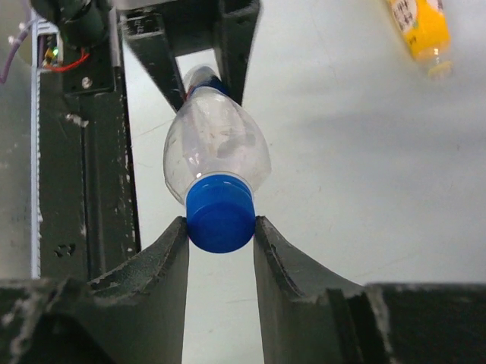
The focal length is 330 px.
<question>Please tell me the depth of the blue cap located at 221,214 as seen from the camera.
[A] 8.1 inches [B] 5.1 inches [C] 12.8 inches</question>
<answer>B</answer>
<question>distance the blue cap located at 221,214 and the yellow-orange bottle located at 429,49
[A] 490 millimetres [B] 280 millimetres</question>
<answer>A</answer>
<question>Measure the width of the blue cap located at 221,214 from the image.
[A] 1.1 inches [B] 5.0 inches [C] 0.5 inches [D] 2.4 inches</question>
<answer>A</answer>
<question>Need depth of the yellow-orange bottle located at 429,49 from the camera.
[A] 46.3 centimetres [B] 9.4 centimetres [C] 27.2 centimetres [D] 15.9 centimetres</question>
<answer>A</answer>
